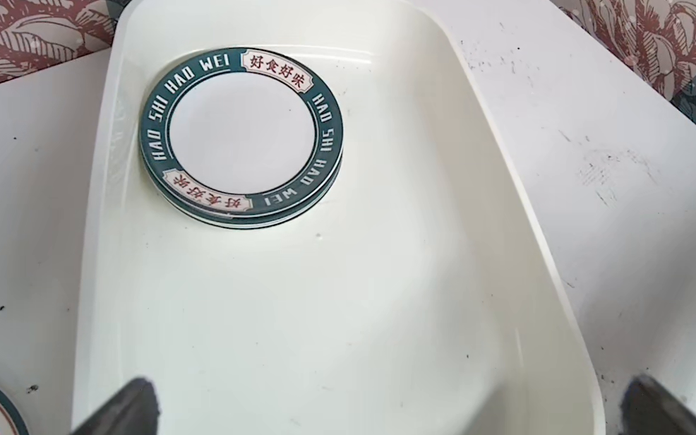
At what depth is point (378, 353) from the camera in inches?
16.23

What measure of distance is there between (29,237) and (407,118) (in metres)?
0.36

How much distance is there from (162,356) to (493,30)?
556mm

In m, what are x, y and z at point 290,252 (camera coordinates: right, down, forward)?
(-0.048, 0.025, 0.435)

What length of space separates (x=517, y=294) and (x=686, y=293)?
0.24 metres

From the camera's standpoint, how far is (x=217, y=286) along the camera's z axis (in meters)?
0.41

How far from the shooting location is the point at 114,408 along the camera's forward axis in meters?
0.09

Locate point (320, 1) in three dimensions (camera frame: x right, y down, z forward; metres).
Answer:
(-0.029, -0.220, 0.494)

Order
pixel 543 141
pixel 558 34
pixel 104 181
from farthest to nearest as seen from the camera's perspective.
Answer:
1. pixel 558 34
2. pixel 543 141
3. pixel 104 181

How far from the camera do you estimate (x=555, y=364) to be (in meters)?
0.38

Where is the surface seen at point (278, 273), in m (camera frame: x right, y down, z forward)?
(-0.057, 0.041, 0.426)

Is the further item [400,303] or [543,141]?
[543,141]

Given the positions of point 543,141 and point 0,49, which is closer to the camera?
point 0,49

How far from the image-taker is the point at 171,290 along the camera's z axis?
402 millimetres

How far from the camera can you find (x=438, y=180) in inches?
19.48

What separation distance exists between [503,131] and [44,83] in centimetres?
49.0

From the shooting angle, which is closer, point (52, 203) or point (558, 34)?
point (52, 203)

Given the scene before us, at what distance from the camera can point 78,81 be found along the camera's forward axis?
18.75 inches

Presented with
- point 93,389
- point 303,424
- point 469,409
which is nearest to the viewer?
point 93,389

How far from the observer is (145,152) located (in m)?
0.42

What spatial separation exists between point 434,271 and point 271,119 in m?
0.21

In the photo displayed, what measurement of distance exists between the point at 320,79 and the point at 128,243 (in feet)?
0.74

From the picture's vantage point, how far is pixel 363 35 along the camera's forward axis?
1.733 ft
